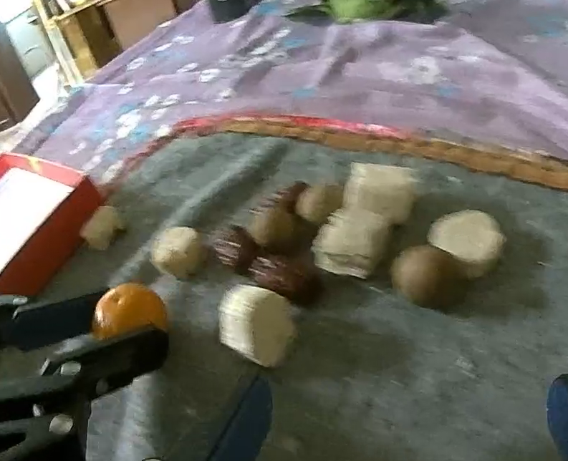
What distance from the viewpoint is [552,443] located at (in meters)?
0.113

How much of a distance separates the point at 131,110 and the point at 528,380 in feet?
1.350

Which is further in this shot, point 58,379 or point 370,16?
point 370,16

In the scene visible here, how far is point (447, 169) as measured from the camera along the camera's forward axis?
0.692ft

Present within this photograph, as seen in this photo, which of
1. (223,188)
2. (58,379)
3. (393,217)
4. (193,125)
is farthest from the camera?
(193,125)

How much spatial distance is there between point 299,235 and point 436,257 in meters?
0.069

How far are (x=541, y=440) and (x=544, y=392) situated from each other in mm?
18

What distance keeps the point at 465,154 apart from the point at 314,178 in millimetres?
82

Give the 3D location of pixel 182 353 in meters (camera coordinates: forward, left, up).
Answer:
(0.189, 0.047, -0.053)

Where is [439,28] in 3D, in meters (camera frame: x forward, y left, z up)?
(0.325, -0.119, 0.171)

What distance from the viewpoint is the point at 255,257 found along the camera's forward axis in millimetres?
200

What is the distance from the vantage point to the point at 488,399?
0.434ft

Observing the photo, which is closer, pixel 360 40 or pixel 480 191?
pixel 480 191

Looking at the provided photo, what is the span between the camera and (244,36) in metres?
0.465

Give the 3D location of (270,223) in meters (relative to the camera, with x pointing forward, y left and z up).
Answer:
(0.201, 0.006, 0.003)

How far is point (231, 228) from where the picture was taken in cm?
21.1

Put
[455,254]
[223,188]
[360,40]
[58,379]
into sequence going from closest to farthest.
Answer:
[58,379], [455,254], [223,188], [360,40]

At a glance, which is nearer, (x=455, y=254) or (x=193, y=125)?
(x=455, y=254)

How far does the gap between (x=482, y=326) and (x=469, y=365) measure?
18mm

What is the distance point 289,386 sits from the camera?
0.162m

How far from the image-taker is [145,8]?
59.25 inches

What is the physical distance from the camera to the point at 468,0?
398mm

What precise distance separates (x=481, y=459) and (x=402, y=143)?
167 mm
